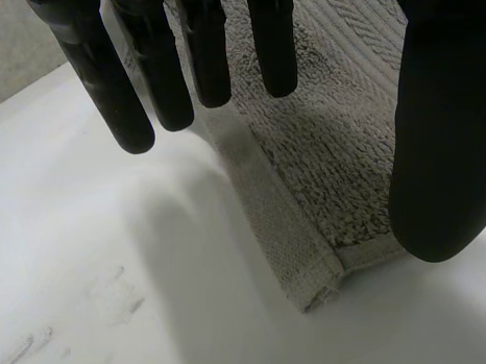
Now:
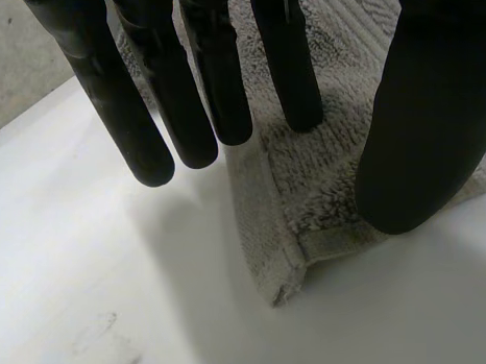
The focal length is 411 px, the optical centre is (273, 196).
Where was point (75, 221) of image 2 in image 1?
[85, 190]
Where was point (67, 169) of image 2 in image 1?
[76, 144]
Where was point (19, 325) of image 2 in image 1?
[37, 275]
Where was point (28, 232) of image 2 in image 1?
[41, 198]
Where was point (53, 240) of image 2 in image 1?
[65, 206]
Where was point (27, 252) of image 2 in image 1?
[41, 215]
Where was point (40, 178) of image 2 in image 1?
[50, 151]
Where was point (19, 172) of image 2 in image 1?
[29, 143]
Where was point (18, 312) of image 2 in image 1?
[35, 264]
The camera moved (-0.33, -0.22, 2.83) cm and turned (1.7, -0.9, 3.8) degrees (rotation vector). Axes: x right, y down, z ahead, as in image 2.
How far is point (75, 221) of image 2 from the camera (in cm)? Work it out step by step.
Same point in image 1: (85, 190)
Lens distortion: small
With the camera's turn undone = (85, 190) rotated by (-1.7, 0.9, -3.8) degrees = (93, 214)
Shift in x = 93 - 75 = 18 px
Pixels from centre = 93 - 273 = -180 px
Depth = (focal length × move right - pixels from centre × move ahead) / shift = (411 × (-0.33) - (-180) × 2.83) / 18 = (-135.63 - (-509.4)) / 18 = 373.77 / 18 = 20.8 cm
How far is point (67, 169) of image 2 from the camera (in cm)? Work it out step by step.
Same point in image 1: (76, 144)
Lens distortion: small
With the camera's turn undone = (76, 144) rotated by (-1.7, 0.9, -3.8) degrees = (82, 169)
Shift in x = 82 - 67 = 15 px
Pixels from centre = 82 - 273 = -191 px
Depth = (focal length × move right - pixels from centre × move ahead) / shift = (411 × (-0.33) - (-191) × 2.83) / 15 = (-135.63 - (-540.53)) / 15 = 404.9 / 15 = 27.0 cm
